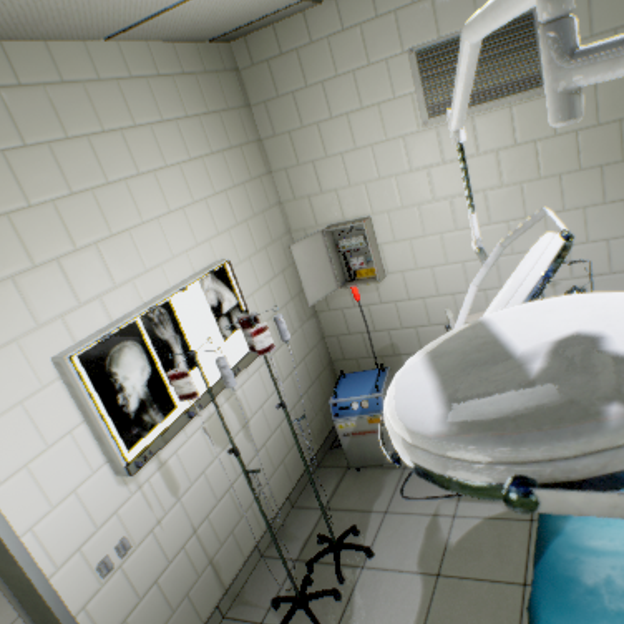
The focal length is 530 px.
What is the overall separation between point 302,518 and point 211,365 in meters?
1.45

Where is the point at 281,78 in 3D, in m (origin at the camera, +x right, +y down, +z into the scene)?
(-0.21, -1.70, 4.11)

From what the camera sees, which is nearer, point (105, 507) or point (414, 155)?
point (105, 507)

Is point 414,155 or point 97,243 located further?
point 414,155

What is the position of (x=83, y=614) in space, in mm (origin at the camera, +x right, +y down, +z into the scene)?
(-1080, 1449, 2482)

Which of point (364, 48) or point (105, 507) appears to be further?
point (364, 48)

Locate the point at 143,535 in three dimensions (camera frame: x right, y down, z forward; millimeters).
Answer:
(-905, 1218, 2843)

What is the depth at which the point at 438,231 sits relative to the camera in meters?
4.05

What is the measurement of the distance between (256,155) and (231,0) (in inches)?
51.8

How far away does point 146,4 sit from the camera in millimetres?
2684

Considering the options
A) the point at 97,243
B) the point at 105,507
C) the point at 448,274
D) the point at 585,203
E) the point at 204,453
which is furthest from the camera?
the point at 448,274

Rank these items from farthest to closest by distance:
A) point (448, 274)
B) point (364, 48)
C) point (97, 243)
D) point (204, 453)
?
point (448, 274)
point (364, 48)
point (204, 453)
point (97, 243)

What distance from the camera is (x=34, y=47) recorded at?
2.73m

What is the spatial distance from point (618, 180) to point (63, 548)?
3823 mm

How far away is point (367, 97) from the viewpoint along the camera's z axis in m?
3.90

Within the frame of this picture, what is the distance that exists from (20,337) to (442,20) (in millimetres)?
3087

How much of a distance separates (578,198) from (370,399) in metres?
2.00

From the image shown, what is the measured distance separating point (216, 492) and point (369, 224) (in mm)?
2269

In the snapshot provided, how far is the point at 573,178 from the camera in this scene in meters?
3.53

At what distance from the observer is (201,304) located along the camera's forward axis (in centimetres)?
335

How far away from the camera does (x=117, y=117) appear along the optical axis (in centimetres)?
312

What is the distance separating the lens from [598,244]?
3614 mm

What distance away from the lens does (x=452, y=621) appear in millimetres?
2713
